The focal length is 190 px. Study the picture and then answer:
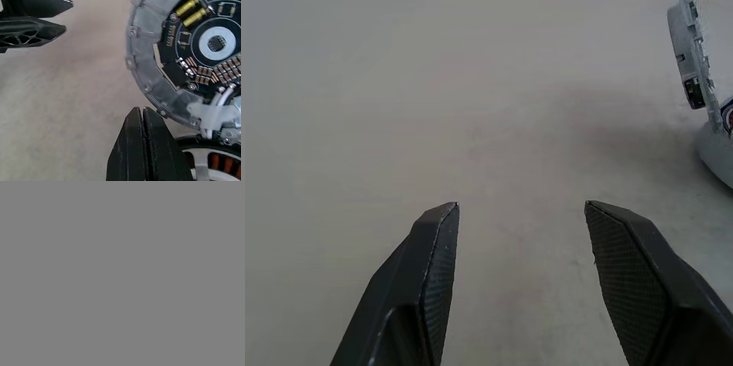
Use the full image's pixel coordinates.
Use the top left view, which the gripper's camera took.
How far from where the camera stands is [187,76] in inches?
3.57

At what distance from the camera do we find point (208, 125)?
0.292 feet

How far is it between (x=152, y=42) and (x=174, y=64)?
0.049 feet

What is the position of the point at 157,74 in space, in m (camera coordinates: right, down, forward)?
(0.018, -0.008, 0.095)

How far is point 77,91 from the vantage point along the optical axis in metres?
0.200

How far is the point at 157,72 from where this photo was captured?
0.094 meters

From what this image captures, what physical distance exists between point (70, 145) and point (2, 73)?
19.3cm

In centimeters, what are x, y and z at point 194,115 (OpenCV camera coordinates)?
(3.5, 1.2, 9.1)

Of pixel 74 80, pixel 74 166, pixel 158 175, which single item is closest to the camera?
pixel 158 175

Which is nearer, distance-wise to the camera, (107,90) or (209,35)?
(209,35)

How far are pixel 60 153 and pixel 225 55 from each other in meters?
0.146

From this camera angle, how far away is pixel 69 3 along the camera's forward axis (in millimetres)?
195

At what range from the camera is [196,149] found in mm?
94

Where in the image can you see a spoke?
(200, 179)

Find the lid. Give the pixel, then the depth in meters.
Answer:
(147,41), 0.090 meters

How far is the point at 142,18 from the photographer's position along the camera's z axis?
8.7 centimetres

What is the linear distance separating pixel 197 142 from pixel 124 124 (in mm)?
39

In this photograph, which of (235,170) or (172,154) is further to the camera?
(235,170)

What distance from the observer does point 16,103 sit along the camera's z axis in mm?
228
